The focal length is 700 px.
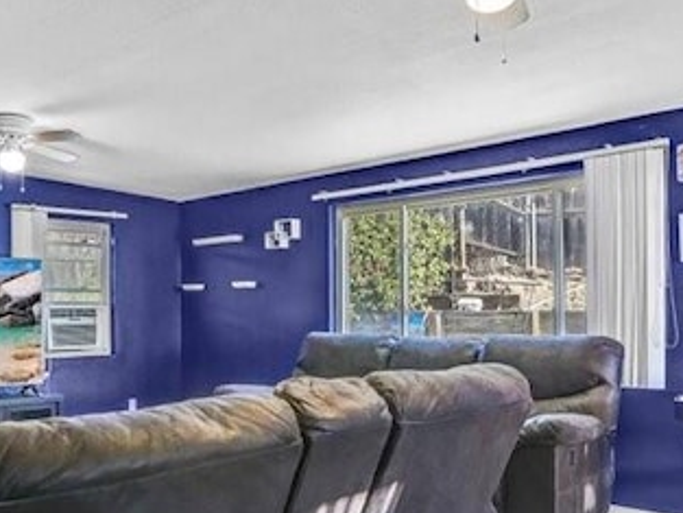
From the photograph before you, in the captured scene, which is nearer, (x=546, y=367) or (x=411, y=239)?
(x=546, y=367)

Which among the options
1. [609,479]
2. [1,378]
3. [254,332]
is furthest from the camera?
[254,332]

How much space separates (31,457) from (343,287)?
474 cm

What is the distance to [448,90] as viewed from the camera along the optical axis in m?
3.84

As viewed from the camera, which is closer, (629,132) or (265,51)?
(265,51)

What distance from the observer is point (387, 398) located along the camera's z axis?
77.5 inches

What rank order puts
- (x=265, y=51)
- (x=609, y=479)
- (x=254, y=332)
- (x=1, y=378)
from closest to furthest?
1. (x=265, y=51)
2. (x=609, y=479)
3. (x=1, y=378)
4. (x=254, y=332)

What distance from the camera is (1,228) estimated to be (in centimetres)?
545

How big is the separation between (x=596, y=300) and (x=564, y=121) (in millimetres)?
1095

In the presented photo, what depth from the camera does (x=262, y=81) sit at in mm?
3594

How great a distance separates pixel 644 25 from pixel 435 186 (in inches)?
93.1

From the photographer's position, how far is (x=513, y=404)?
94.0 inches

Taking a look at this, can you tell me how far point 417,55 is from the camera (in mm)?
3335

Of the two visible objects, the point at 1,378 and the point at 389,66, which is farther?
the point at 1,378

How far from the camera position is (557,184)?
15.6 ft

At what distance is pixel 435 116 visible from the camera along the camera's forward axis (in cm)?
431

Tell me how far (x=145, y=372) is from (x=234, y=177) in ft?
6.89

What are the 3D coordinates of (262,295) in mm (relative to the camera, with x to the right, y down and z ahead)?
(-736, 372, 6344)

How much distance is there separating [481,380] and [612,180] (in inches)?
99.3

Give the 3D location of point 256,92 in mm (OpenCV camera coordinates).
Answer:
(-463, -849, 3754)

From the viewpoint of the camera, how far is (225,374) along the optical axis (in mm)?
6544

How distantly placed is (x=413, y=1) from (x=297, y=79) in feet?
3.13

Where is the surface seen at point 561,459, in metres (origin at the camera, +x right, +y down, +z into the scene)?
(1.00, 0.94, 3.23)
